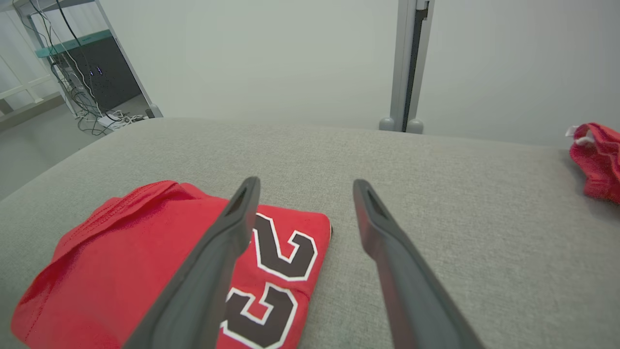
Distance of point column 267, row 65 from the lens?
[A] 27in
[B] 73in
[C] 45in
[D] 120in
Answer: [A]
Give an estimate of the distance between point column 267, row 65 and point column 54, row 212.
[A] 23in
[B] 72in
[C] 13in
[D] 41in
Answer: [A]
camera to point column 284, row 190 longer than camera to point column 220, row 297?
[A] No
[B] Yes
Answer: [B]
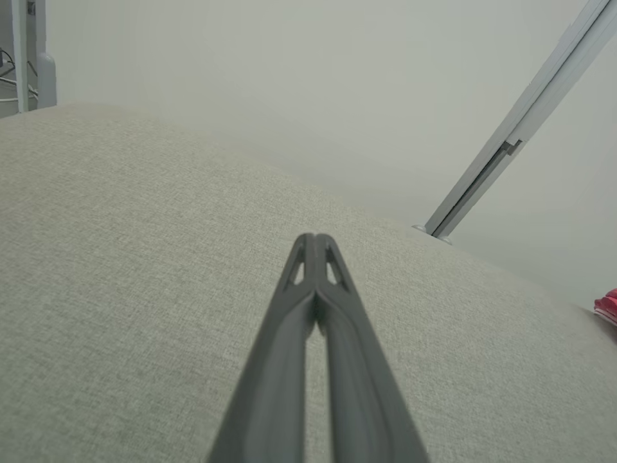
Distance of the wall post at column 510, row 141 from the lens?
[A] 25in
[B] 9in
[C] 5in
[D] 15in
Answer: [A]
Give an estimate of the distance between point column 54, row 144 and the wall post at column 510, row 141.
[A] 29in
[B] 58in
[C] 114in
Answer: [A]
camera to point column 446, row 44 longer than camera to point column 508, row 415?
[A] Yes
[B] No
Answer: [A]
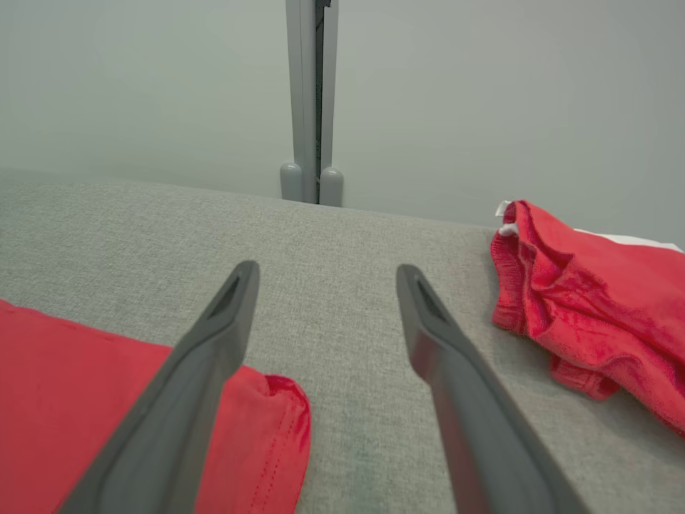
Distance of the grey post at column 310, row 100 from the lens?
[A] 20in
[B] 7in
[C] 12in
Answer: [A]
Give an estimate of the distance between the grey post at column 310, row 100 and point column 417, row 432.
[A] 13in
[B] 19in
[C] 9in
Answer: [B]
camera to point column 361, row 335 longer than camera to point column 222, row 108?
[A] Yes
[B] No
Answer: [B]
